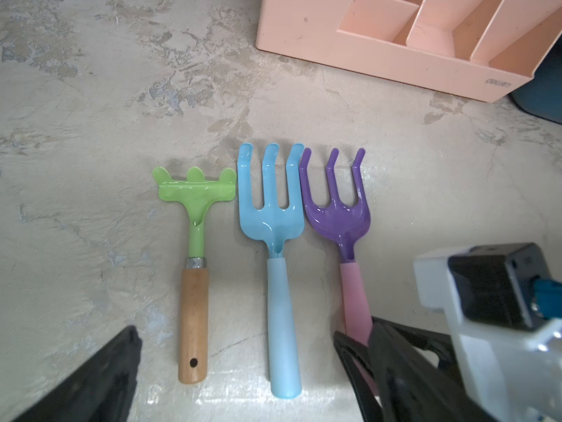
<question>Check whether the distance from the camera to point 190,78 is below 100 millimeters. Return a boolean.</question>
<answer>False</answer>
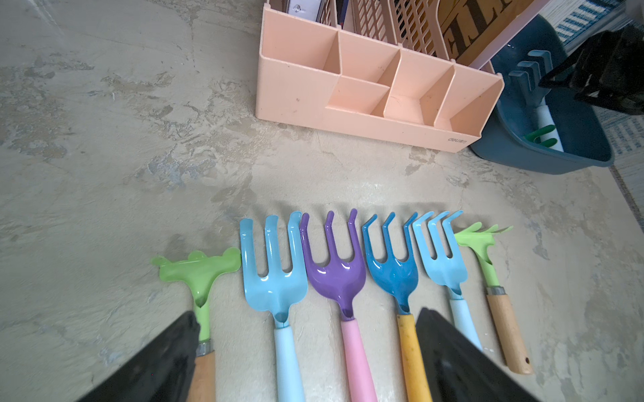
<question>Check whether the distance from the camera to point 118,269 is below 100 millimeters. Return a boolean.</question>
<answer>False</answer>
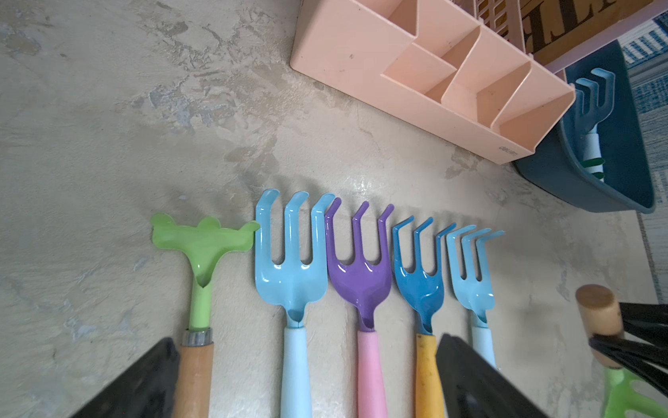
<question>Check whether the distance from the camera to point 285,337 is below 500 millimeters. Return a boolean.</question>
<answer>True</answer>
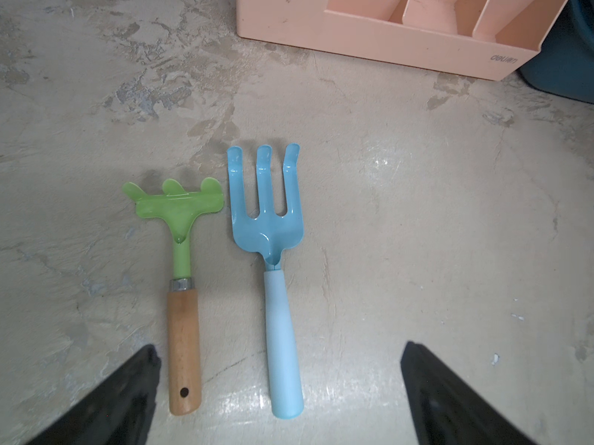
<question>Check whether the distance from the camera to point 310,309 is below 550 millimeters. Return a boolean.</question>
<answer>True</answer>
